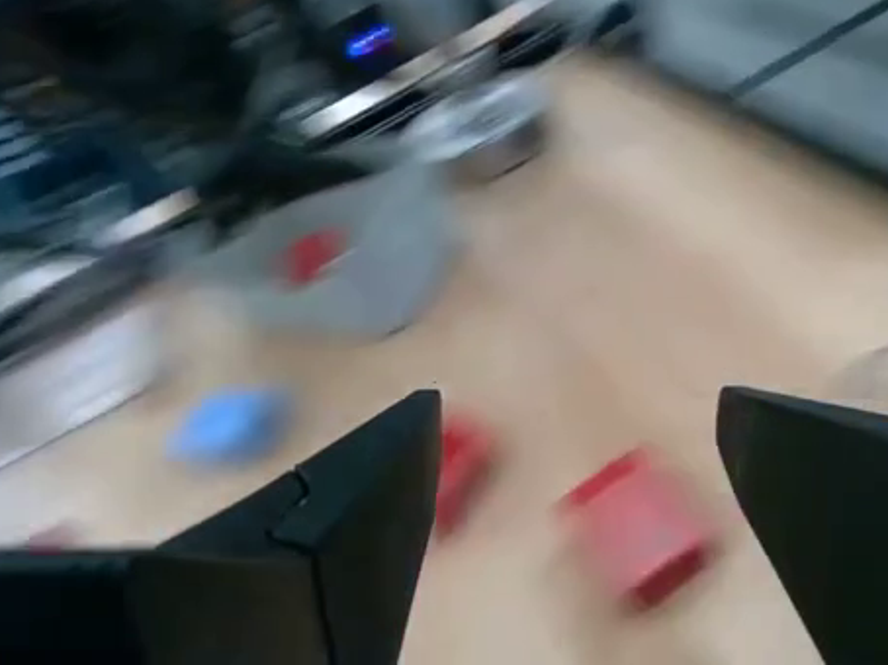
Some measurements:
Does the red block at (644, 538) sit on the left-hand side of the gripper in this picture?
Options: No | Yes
No
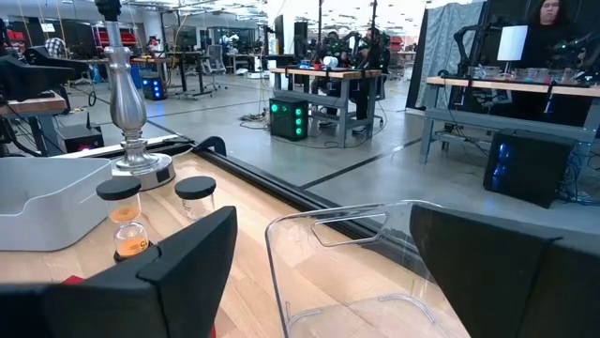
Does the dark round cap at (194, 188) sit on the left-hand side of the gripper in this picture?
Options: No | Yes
Yes
